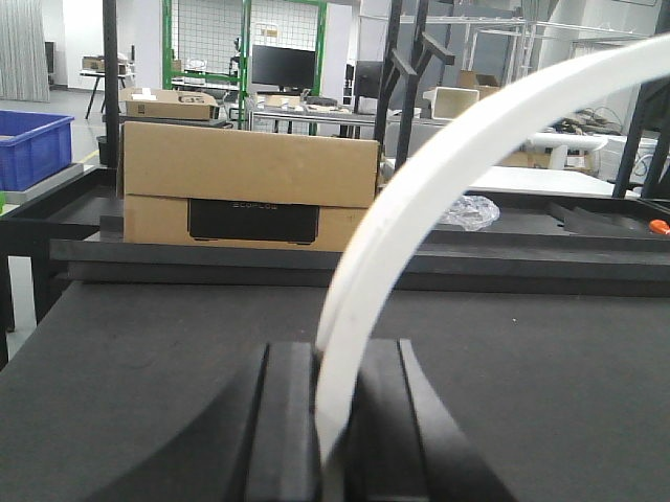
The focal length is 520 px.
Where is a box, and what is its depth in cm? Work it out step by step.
Pixel: (203, 187)
Endpoints: (124, 181), (373, 193)
Apparent size = √((373 − 124)² + (193 − 181)²) = 249 px
Physical size ≈ 44.5 cm
Distance = focal length × physical size ÷ apparent size = 520 × 44.5 ÷ 249 = 92.9 cm
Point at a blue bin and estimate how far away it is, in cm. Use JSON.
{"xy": [38, 149], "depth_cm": 148.0}
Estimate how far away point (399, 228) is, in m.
0.08
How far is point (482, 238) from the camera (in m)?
1.23
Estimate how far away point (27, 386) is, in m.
0.66
